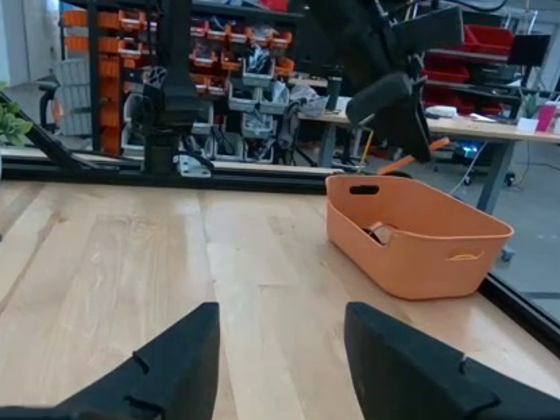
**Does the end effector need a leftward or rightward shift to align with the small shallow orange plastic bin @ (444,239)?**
right

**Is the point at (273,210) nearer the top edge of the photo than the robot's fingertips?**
yes

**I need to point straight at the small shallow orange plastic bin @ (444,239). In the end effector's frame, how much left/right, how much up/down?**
right 7.3 in / down 3.4 in

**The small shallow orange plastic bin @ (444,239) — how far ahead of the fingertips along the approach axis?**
11.6 in

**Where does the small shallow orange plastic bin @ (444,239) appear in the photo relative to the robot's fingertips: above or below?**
above

